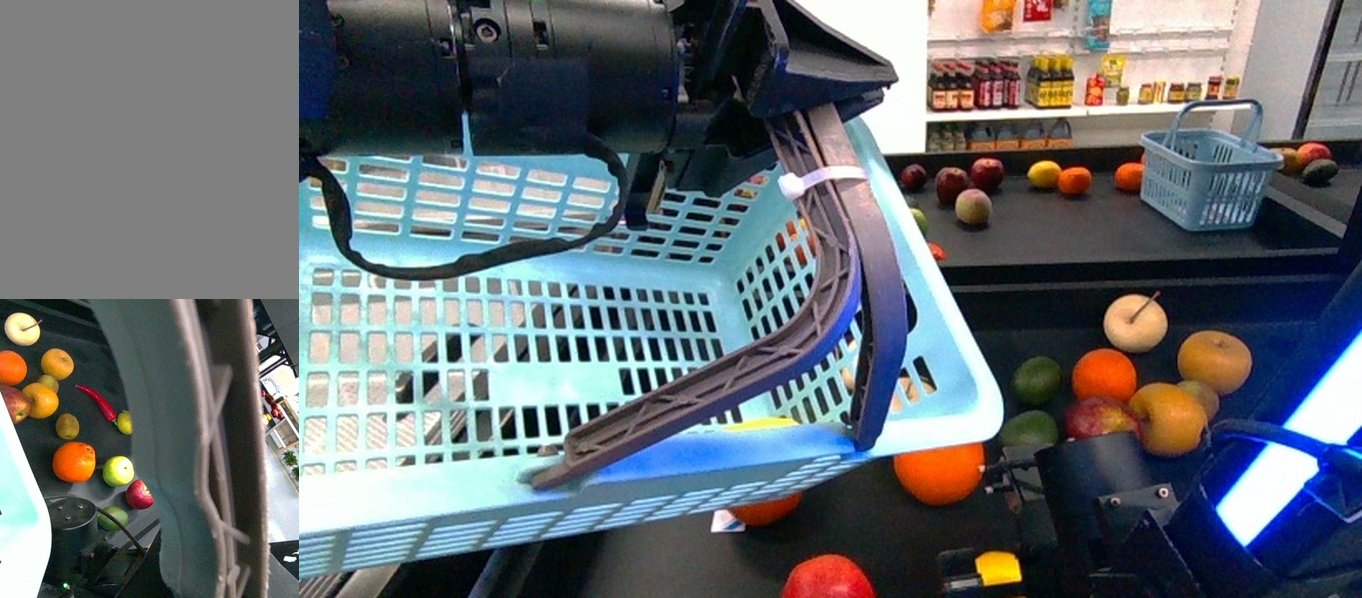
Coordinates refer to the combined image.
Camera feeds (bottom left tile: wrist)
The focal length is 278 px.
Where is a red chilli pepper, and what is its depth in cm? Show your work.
Pixel: (98, 402)
Endpoints: (83, 384), (115, 419)
Size in pixels = √((115 - 83)² + (419 - 384)²) = 47 px
Actual size ≈ 13.8 cm
Distance from the camera = focal length × actual size / size in pixels = 278 × 13.8 / 47 = 81.6 cm
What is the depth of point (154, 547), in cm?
7.5
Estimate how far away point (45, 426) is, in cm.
65.8
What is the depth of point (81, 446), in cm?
61.0
